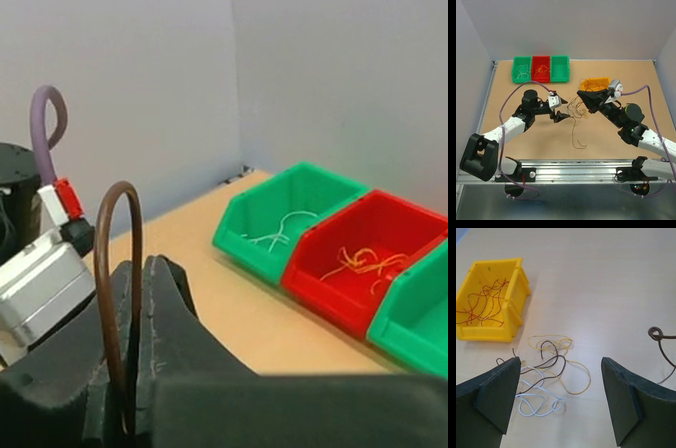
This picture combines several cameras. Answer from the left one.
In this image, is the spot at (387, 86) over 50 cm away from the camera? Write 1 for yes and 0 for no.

1

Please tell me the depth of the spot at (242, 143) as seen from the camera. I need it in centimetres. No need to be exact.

101 cm

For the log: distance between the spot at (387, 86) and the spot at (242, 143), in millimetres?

329 mm

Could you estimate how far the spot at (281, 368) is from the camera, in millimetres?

607 mm

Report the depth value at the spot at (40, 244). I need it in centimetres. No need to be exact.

24 cm

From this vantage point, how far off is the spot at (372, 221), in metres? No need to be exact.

0.75 m

